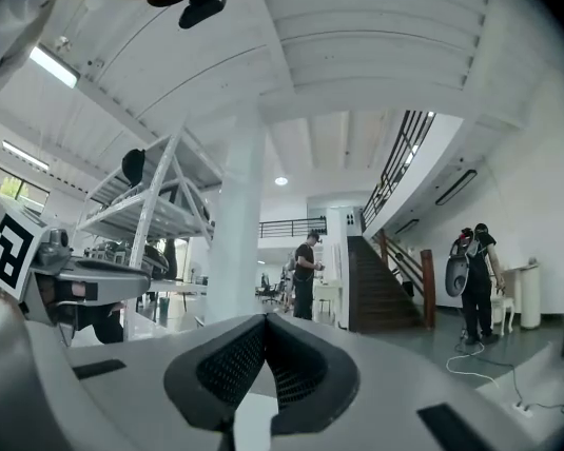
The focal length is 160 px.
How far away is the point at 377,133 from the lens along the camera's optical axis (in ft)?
14.591

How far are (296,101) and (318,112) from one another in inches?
9.08

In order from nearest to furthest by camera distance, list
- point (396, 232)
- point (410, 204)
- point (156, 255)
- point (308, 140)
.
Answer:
point (156, 255), point (410, 204), point (396, 232), point (308, 140)

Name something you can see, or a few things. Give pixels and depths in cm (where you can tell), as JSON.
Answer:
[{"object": "staircase", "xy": [382, 285], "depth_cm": 301.4}, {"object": "person", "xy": [477, 285]}]

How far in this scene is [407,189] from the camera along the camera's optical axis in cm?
260.7

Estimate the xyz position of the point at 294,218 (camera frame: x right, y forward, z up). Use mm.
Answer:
(491, 6157, 267)

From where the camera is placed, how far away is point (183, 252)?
551.6cm

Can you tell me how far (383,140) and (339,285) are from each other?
514.4 cm

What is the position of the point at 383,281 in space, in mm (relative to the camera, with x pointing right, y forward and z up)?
(2238, 3093, -1194)

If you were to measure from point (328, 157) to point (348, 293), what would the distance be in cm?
497.8

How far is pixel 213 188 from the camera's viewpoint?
126.1 cm

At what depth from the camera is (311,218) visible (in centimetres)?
611.6

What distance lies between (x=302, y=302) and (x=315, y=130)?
190.65 inches

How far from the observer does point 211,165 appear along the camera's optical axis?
3.387 feet

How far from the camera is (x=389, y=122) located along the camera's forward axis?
4.018m

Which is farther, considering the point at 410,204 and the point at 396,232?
the point at 396,232

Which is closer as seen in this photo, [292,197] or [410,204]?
[410,204]

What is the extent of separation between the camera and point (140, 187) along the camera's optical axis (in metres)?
0.817
